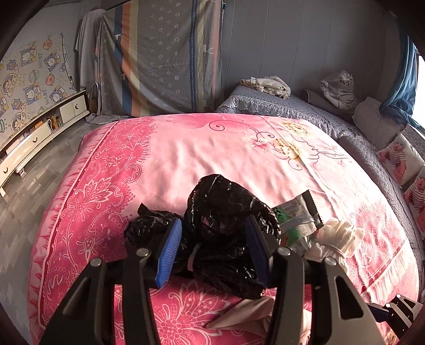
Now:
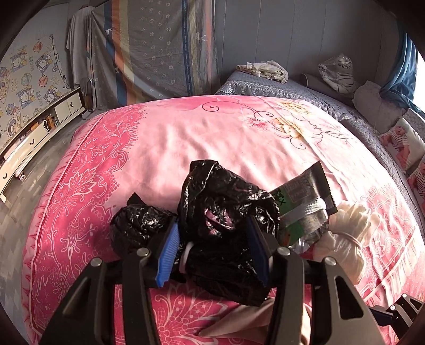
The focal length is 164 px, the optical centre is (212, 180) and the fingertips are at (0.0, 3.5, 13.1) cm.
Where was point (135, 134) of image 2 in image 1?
[147, 149]
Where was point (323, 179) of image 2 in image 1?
[311, 202]
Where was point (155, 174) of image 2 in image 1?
[168, 189]
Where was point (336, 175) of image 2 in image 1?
[328, 194]
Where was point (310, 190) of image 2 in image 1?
[301, 208]
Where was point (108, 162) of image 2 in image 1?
[123, 174]
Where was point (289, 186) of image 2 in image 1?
[284, 205]
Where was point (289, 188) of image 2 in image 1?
[284, 206]
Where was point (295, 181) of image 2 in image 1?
[289, 202]
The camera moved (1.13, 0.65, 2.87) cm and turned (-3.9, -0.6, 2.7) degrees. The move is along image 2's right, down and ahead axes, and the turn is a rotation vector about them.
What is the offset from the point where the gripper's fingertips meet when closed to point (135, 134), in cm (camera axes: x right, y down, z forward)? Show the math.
Match in image 1: (147, 149)
Lens distortion: too large to triangulate
Depth ≈ 24.8 cm
Right of the camera ≈ -13.1 cm
Down from the camera ≈ -7.7 cm
From the fingertips = (right, down, depth) − fingertips = (-13.1, -7.7, 24.8) − (0.0, 3.5, 13.1) = (-13.1, -11.2, 11.7) cm
Would closing now pinch that exact spot? no
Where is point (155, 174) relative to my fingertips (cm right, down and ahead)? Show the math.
Match in image 1: (168, 189)
Lens distortion: too large to triangulate
Depth ≈ 18.6 cm
Right of the camera ≈ -6.8 cm
Down from the camera ≈ -0.7 cm
From the fingertips = (right, down, depth) − fingertips = (-6.8, -0.7, 18.6) − (0.0, 3.5, 13.1) = (-6.8, -4.2, 5.5) cm
Would closing now pinch that exact spot? no
